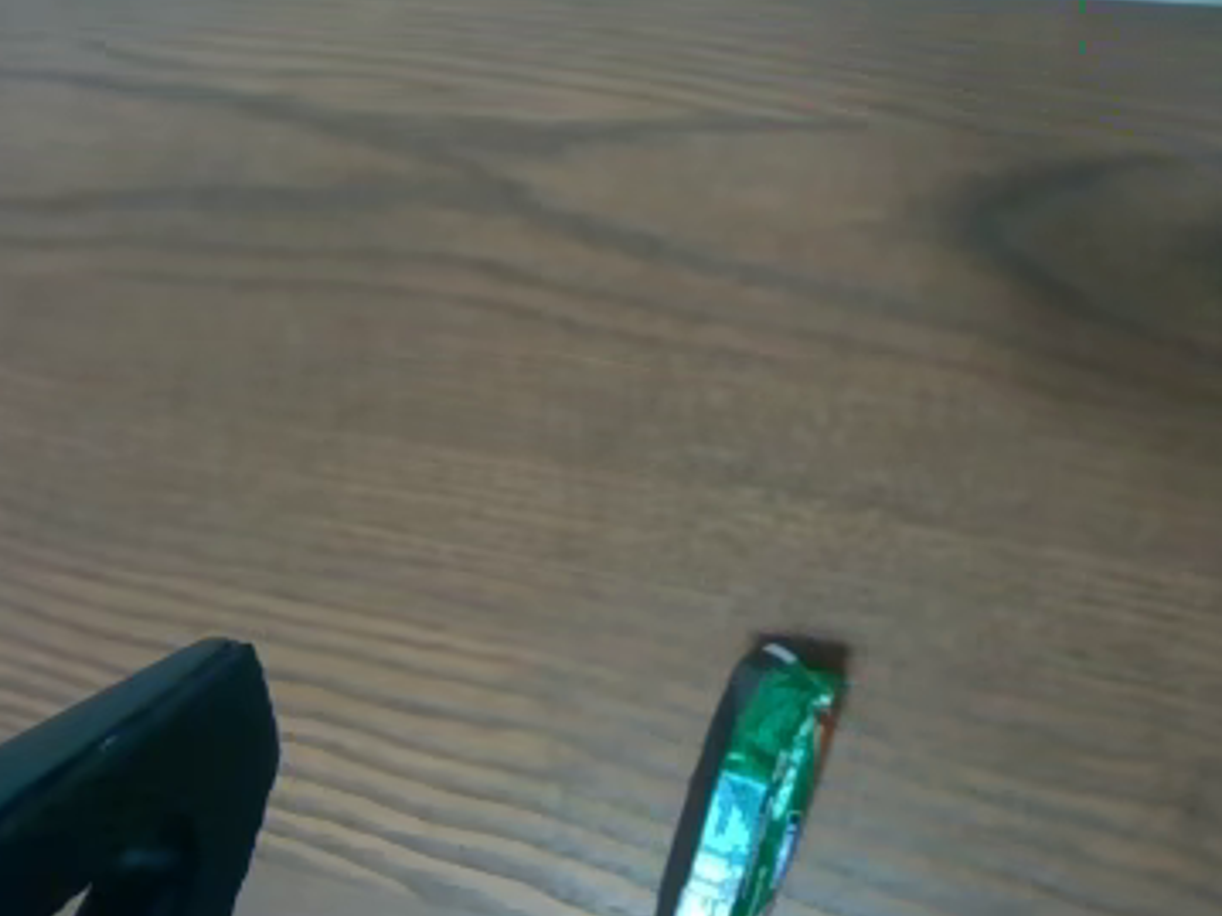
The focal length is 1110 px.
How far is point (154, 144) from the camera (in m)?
0.47
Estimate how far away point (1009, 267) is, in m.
0.39
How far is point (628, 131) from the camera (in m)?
0.43
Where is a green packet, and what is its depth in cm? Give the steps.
Position in the image: (753, 774)
Edge pixels: (698, 769), (809, 804)
Size in the image = √((809 - 698)² + (804 - 769)²) = 116 px
Physical size ≈ 3.5 cm
Distance = focal length × physical size / size in the image = 1110 × 3.5 / 116 = 33.5 cm
